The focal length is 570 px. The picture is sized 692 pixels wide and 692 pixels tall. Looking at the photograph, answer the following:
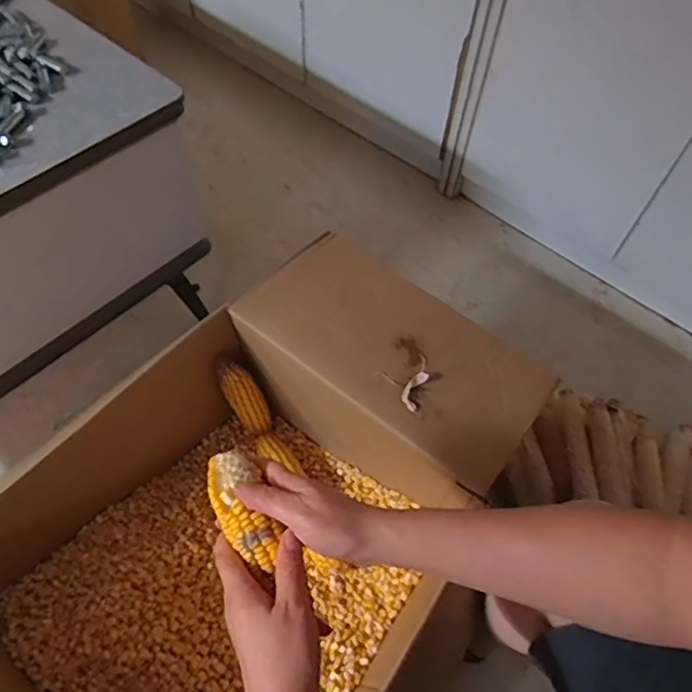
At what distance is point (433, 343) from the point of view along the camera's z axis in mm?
720

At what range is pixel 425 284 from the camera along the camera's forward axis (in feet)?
3.834

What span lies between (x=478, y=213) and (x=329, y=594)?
2.907ft

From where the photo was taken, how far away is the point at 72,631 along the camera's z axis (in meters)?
0.668

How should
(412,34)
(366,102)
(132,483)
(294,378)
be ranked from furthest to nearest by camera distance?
(366,102), (412,34), (132,483), (294,378)

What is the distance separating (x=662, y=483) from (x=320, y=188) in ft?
3.014

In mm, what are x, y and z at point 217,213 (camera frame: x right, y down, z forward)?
(-282, -289, 1237)

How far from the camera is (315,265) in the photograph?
0.793 meters

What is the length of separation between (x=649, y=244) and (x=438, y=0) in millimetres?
585

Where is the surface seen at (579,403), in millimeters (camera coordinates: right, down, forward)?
(379, 93, 919)

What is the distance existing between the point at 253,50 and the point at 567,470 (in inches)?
49.30

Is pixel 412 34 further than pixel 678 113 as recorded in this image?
Yes

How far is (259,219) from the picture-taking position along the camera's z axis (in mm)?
1265

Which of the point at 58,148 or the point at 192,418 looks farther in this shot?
the point at 192,418

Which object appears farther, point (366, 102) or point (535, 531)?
point (366, 102)

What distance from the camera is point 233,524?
0.425 metres

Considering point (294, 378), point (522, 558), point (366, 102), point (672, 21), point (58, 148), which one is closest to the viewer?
point (522, 558)

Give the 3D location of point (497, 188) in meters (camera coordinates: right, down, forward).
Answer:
(0.320, -0.334, 1.197)

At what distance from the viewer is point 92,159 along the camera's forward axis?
648 mm

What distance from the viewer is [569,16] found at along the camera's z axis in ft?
3.018

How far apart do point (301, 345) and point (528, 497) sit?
430mm

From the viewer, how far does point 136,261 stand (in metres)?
0.997

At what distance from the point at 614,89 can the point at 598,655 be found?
884mm
